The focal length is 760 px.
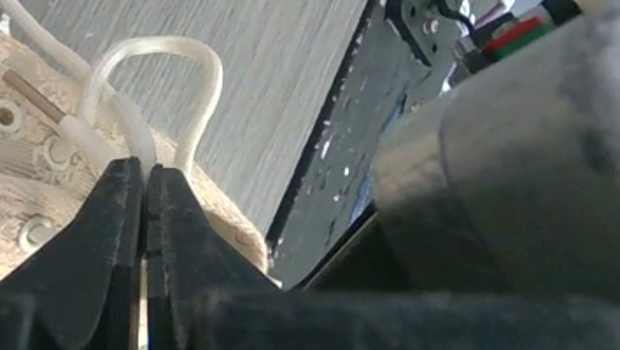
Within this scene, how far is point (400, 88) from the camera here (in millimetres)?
484

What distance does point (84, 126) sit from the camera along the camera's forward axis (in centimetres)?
17.8

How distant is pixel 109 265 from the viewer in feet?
0.293

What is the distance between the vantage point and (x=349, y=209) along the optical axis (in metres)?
0.460

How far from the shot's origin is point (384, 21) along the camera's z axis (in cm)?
45.5

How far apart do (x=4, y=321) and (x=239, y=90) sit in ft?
1.056

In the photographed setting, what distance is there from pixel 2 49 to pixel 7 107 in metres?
0.016

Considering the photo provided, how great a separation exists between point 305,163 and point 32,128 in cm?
24.3

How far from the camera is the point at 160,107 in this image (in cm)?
30.8

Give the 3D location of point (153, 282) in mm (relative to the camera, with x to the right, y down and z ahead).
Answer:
(-18, 12, 88)

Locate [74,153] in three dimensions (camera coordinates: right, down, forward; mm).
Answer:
(-59, -5, 183)

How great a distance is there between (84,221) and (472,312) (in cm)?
7.7

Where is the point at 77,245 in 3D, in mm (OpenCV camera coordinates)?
(-29, 9, 95)

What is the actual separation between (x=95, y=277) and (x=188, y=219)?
0.080 ft

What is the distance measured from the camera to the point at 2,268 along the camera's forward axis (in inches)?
6.93

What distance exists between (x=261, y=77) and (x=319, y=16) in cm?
5.6

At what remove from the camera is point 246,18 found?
0.346m

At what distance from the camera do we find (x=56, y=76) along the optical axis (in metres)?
0.192
